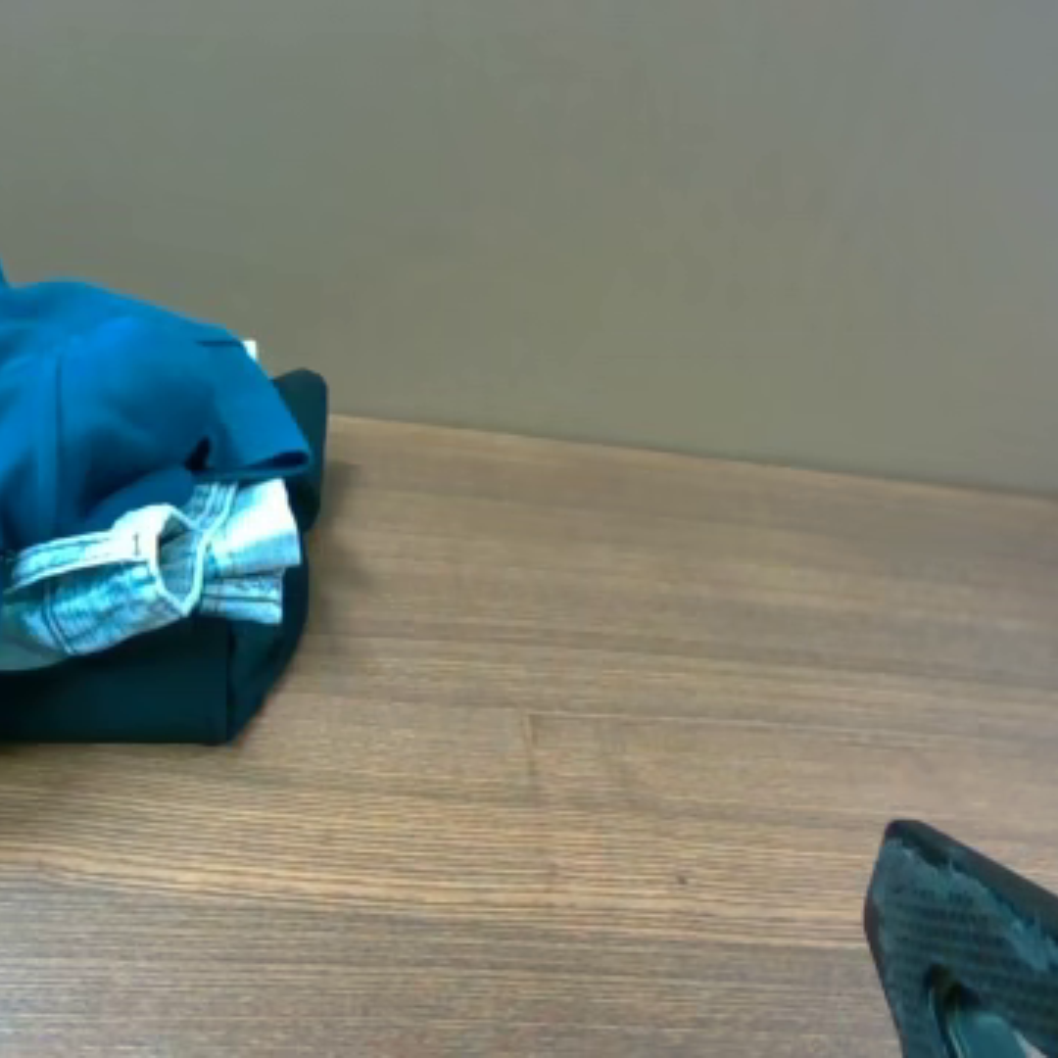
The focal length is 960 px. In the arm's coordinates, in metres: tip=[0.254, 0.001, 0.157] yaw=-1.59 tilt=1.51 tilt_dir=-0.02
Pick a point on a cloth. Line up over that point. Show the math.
Cloth: at (174, 689)
Spot straight below the gripper: below the picture
Offset right in the picture ≈ -0.065 m
Offset up in the picture ≈ 0.198 m
Picture right, in the arm's axes = (cos(yaw), sin(yaw)) = (cos(-1.59), sin(-1.59)) = (-0.019, -1.000)
Picture up, in the arm's axes = (-sin(yaw), cos(yaw)) = (1.000, -0.019)
Move = offset right · picture right + offset up · picture up = -0.065 · (-0.019, -1.000) + 0.198 · (1.000, -0.019) = (0.199, 0.061) m
Target = tip + move = (0.254, 0.001) + (0.199, 0.061) = (0.453, 0.062) m
Length of the move = √(0.199² + 0.061²) = 0.208 m
Lined up already (within 0.02 m)? 0.208 ≥ 0.02, so no
